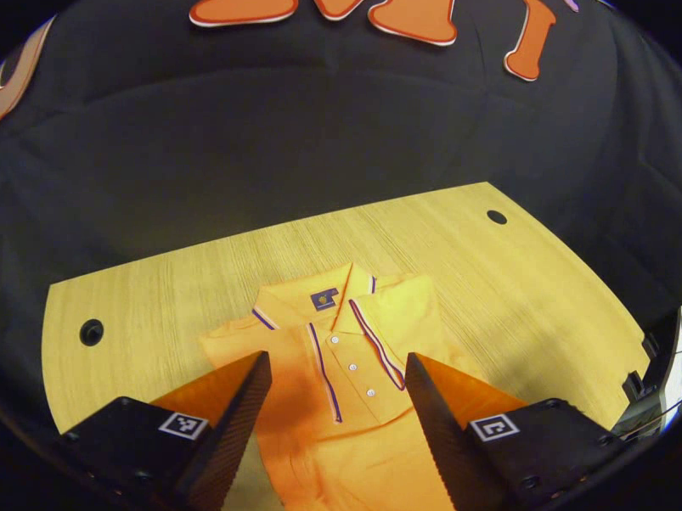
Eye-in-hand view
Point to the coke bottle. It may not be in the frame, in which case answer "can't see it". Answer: can't see it
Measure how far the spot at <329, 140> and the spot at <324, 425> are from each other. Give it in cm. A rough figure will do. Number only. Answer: 44
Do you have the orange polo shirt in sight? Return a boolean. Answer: true
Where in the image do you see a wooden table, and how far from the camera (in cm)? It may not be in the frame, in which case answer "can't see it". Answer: <161, 293>, 37 centimeters
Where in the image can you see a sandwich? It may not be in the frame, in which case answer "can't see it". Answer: can't see it
